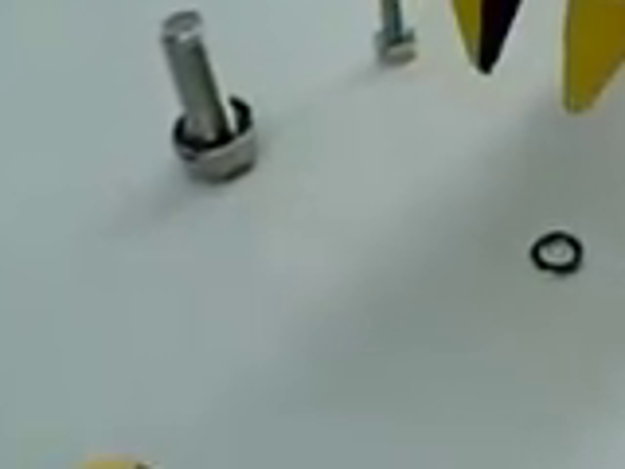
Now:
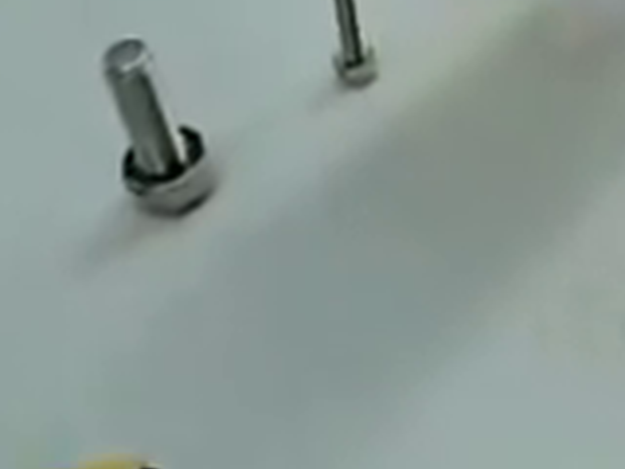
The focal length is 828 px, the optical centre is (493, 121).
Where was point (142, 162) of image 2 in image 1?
[192, 129]
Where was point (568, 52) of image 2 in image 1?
hidden
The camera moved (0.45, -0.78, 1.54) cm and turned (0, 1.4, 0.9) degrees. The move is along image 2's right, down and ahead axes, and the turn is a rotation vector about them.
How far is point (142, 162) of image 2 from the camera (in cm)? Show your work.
Same point in image 1: (192, 129)
Lens distortion: too large to triangulate
Estimated depth ≈ 28.5 cm
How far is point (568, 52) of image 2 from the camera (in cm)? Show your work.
Same point in image 1: hidden, so can't triangulate
Estimated depth ≈ 36.9 cm
